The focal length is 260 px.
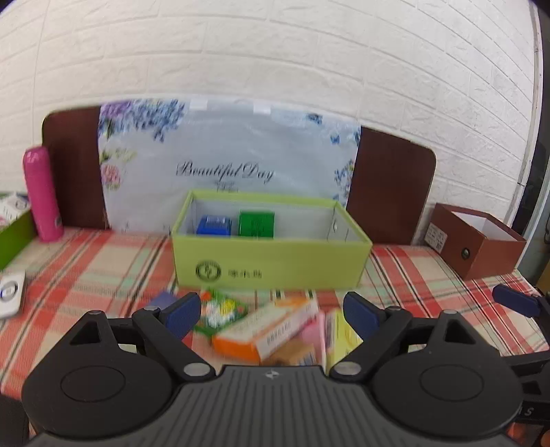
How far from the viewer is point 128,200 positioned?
43.2 cm

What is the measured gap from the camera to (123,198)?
42.9cm

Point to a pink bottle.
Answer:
(41, 193)

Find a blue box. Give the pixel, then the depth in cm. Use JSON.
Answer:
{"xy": [214, 225], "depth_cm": 40.6}

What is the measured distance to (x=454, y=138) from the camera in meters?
0.47

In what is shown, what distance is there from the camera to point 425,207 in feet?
1.82

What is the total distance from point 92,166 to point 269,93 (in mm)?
359

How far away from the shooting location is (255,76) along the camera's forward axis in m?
0.38

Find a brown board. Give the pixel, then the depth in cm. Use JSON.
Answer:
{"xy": [388, 193], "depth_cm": 49.7}

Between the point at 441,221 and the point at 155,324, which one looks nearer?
the point at 155,324

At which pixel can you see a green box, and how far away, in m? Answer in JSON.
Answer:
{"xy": [256, 224], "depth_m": 0.457}

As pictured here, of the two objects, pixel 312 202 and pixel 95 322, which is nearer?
pixel 95 322

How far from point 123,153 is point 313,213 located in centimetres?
37.4

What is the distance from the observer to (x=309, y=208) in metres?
0.48

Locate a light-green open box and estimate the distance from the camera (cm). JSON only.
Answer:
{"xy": [275, 261], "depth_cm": 34.2}

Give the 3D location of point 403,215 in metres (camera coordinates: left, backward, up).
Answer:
(-0.301, -0.526, 0.040)

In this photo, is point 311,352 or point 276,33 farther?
point 276,33

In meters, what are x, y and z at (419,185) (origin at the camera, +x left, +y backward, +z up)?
(-0.330, -0.497, 0.107)

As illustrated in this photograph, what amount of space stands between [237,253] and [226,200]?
0.511 ft

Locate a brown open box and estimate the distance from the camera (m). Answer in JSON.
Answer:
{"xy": [478, 239], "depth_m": 0.403}

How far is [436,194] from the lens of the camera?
0.54m

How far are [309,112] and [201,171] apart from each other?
0.22 metres

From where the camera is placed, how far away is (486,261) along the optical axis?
42.2 centimetres
